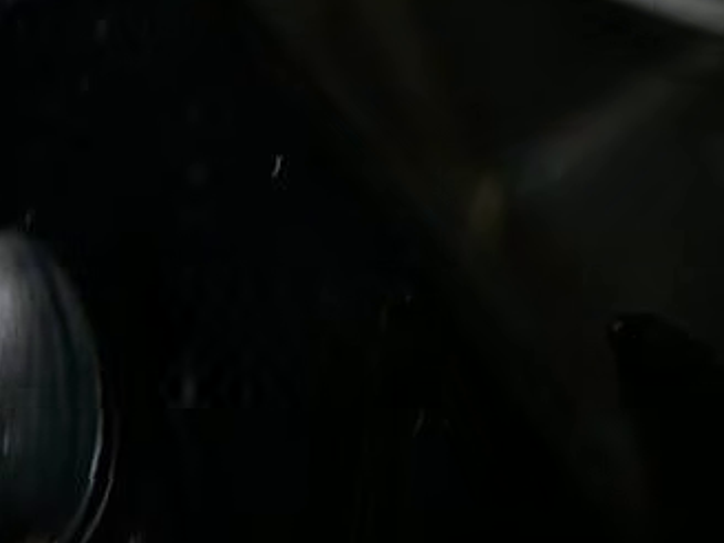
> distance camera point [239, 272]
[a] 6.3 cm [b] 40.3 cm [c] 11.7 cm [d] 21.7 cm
[d] 21.7 cm
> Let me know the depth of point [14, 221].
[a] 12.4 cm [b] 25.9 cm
[b] 25.9 cm
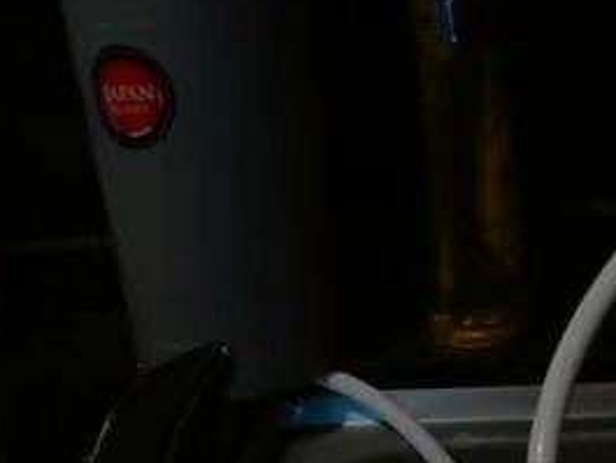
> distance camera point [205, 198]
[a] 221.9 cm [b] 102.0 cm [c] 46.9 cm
[c] 46.9 cm
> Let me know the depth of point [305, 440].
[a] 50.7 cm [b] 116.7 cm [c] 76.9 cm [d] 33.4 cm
[a] 50.7 cm
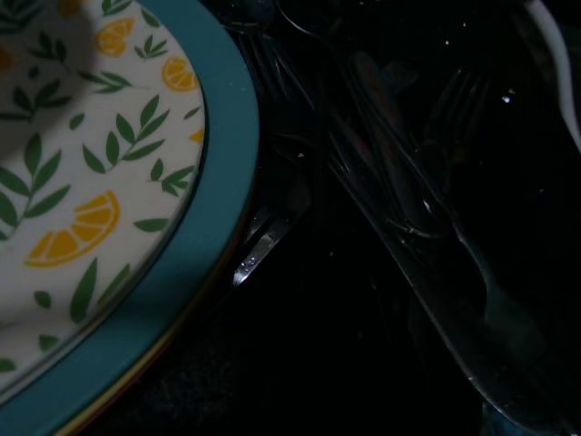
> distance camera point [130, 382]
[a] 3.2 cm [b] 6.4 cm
[b] 6.4 cm
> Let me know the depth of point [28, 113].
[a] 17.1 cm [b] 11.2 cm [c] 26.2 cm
[b] 11.2 cm
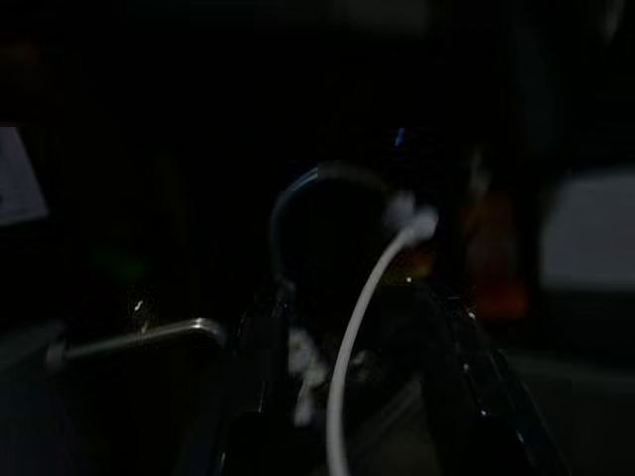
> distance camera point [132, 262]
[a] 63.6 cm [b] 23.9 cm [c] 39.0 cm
[c] 39.0 cm
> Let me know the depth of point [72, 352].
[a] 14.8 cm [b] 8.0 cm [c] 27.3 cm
[c] 27.3 cm
